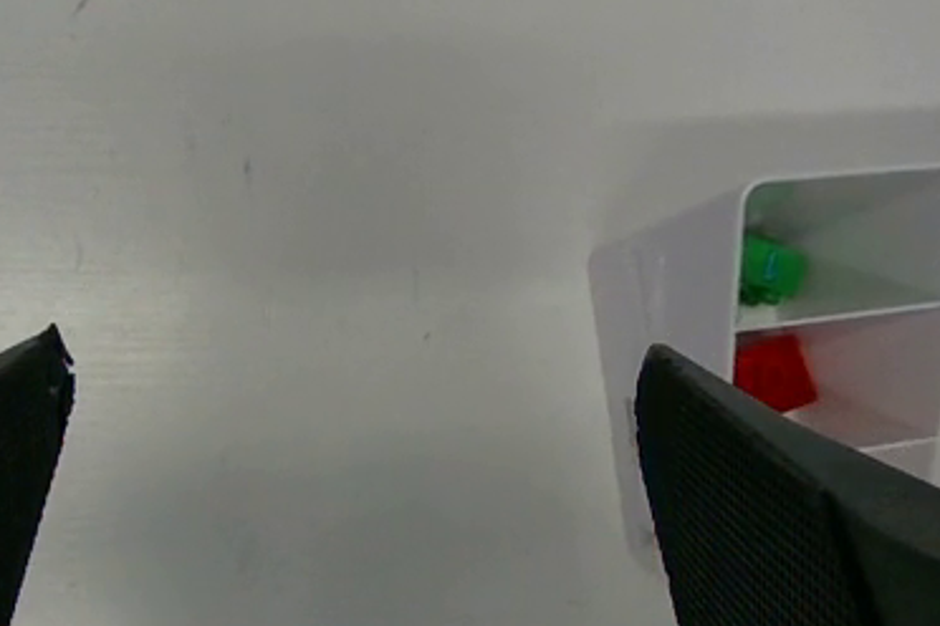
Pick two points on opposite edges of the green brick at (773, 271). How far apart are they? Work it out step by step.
Physical size ≈ 2.8 cm
Opposite edges: (771, 303), (776, 240)
Size in the image = √((776 − 771)² + (303 − 240)²) = 63 px
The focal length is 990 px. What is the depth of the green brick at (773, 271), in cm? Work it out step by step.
Depth = focal length × physical size ÷ size in the image = 990 × 2.8 ÷ 63 = 44.0 cm
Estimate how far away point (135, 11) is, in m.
0.424
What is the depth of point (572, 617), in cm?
42.4
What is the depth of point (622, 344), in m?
0.421
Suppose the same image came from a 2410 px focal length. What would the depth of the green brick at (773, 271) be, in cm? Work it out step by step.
Depth = focal length × physical size ÷ size in the image = 2410 × 2.8 ÷ 63 = 107.1 cm
